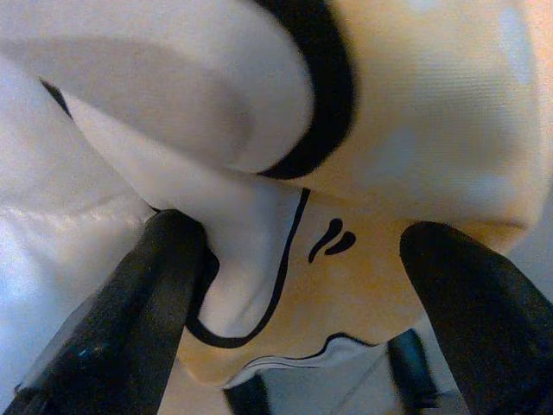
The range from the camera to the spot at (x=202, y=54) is 2.1 inches.
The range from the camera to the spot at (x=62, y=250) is 3.9 inches.
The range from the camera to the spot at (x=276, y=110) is 2.3 inches.
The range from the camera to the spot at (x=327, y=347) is 6.0 inches.
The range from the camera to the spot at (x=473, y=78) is 2.4 inches.
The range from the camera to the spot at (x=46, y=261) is 3.8 inches.
